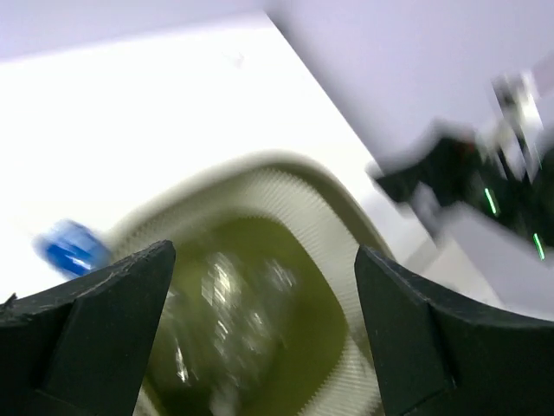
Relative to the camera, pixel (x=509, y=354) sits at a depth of 2.1 inches.
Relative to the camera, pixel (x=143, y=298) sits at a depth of 4.6 inches.
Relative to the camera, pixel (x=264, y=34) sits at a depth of 33.3 inches.
